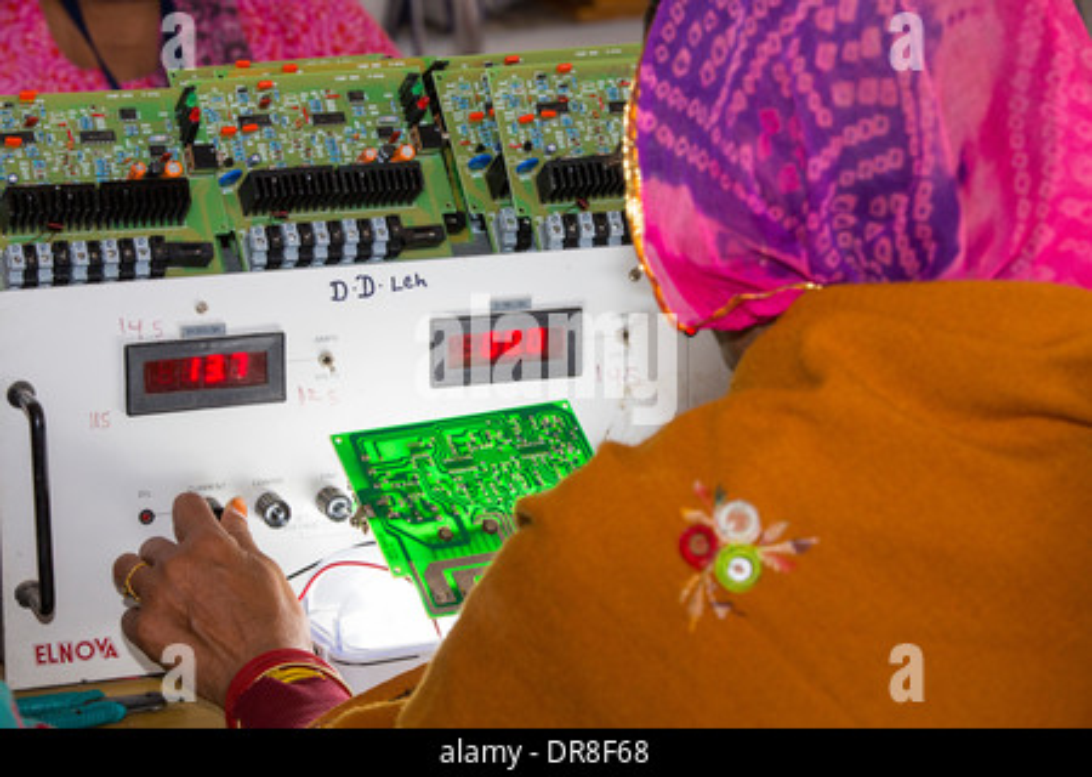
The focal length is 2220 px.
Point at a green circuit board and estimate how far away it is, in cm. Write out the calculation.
Position in the image: (326, 159)
Edges: (202, 125), (455, 197)
Apparent size = √((455 - 202)² + (197 - 125)²) = 263 px
Real size ≈ 17.8 cm
Depth = focal length × real size / apparent size = 2220 × 17.8 / 263 = 150.3 cm
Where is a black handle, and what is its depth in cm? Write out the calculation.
Position in the image: (42, 513)
Edges: (30, 384), (44, 620)
Apparent size = √((44 - 30)² + (620 - 384)²) = 236 px
Real size ≈ 14.7 cm
Depth = focal length × real size / apparent size = 2220 × 14.7 / 236 = 138.3 cm
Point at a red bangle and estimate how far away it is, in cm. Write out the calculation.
Position in the image: (270, 666)
Edges: (229, 690), (321, 659)
Apparent size = √((321 - 229)² + (690 - 659)²) = 97 px
Real size ≈ 5.7 cm
Depth = focal length × real size / apparent size = 2220 × 5.7 / 97 = 130.5 cm
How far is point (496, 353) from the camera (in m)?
1.458
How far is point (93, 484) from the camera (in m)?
1.394
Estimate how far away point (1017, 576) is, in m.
1.053
